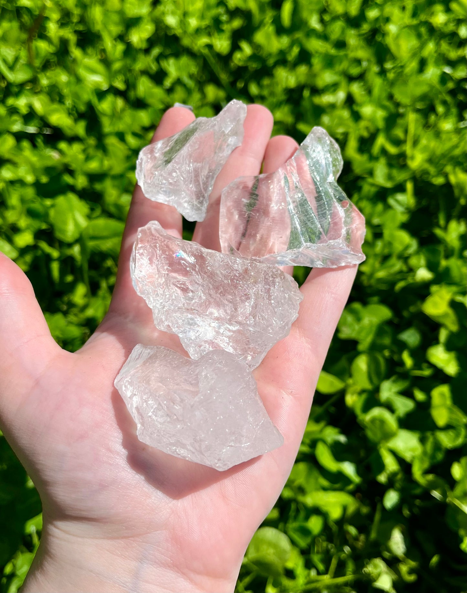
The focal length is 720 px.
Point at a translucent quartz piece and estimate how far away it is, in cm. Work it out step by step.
Pixel: (212, 296)
Edge pixels: (132, 258), (289, 330)
Apparent size = √((289 − 132)² + (330 − 258)²) = 173 px
Real size ≈ 6.3 cm
Depth = focal length × real size ÷ apparent size = 720 × 6.3 ÷ 173 = 26.2 cm
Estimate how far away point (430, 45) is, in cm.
35.4
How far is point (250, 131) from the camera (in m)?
0.306
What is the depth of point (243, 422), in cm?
23.6
